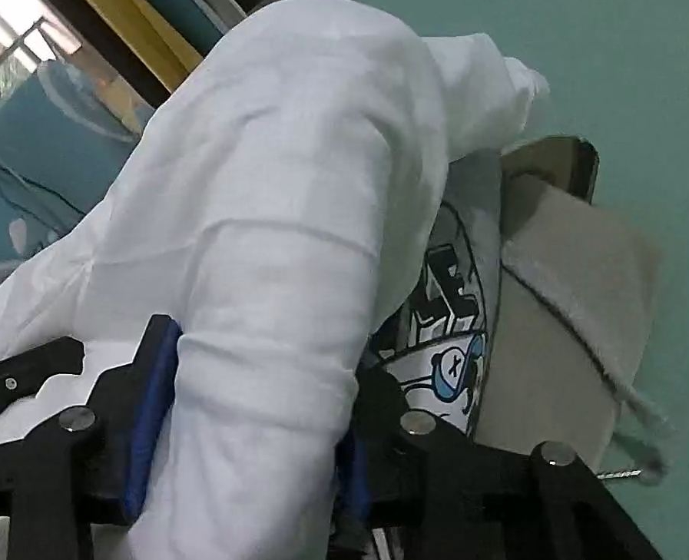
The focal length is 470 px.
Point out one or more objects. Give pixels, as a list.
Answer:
- white garment [273,197]

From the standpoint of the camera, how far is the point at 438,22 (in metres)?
0.410

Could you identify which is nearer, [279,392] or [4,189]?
[279,392]

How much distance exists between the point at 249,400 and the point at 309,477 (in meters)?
0.019

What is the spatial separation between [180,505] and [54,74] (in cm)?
84.1

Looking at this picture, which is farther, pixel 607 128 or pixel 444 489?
pixel 607 128

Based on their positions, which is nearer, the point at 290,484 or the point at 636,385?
the point at 290,484

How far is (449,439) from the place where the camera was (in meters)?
0.084

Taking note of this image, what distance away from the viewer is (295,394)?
8.2 cm

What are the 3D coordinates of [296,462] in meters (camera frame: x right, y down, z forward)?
(-0.007, 0.033, 0.080)

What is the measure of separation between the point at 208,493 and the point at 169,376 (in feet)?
0.090

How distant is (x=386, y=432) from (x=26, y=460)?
2.53 inches

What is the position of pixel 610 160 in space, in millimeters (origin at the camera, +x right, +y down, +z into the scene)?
(145, -57, 219)

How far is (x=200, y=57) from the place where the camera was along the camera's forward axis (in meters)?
1.186

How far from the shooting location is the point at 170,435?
82 mm

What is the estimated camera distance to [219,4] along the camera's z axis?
1.140m

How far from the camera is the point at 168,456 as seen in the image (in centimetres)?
7.8

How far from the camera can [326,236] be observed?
0.090 metres
